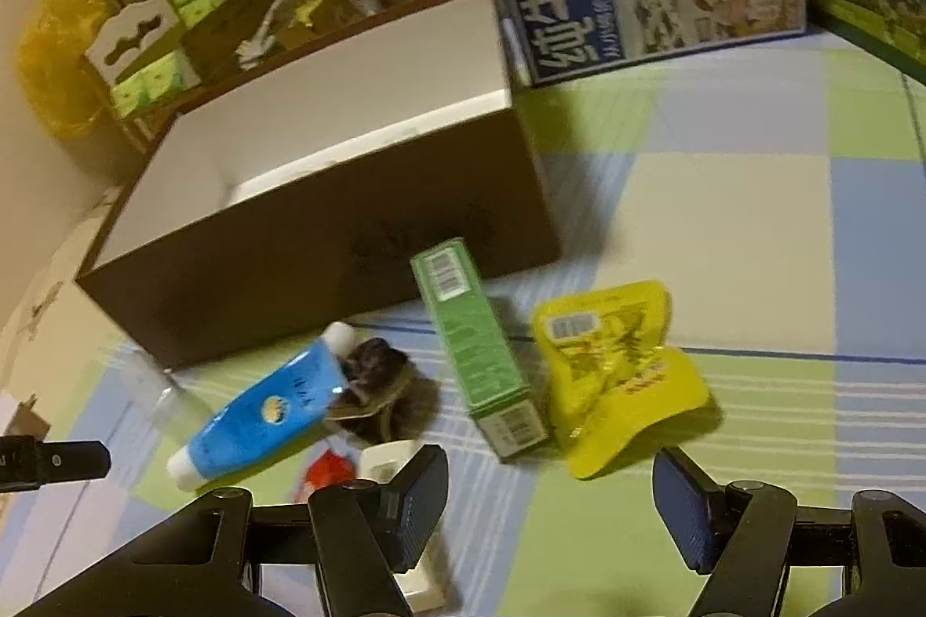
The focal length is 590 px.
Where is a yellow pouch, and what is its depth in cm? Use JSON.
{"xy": [619, 382], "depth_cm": 29.3}
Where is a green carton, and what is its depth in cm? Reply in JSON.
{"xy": [475, 343], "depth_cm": 28.2}
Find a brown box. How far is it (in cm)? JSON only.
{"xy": [278, 208], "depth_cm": 31.1}
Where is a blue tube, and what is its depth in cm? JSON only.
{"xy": [292, 400], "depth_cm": 33.4}
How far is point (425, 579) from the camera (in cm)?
24.1
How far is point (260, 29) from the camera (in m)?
1.093
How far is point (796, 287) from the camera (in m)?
0.324
